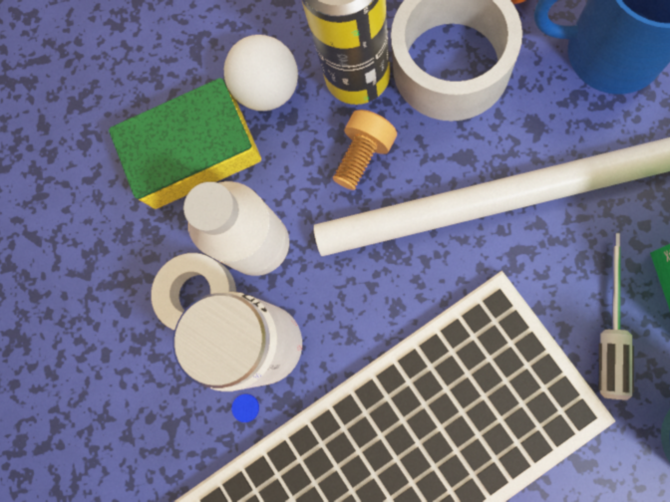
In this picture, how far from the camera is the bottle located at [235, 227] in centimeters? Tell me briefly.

The depth is 36.8 cm.

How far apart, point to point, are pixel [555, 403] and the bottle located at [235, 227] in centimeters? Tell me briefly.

Straight line: 25.2 cm.

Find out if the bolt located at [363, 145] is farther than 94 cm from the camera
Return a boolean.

False

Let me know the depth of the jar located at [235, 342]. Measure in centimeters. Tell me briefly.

Maybe 34.0 cm.

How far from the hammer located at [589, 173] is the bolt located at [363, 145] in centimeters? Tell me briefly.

That's roughly 16.8 cm.

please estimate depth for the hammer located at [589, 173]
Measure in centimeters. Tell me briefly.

The camera is 41.9 cm from the hammer located at [589, 173].

